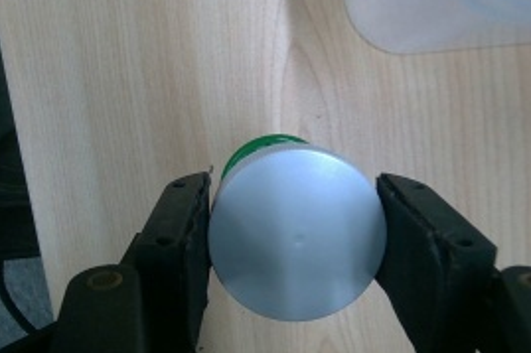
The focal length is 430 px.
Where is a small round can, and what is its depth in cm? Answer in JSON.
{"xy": [297, 233], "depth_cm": 9.0}
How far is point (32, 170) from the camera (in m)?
0.200
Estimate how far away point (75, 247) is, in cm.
20.5
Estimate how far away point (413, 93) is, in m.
0.203
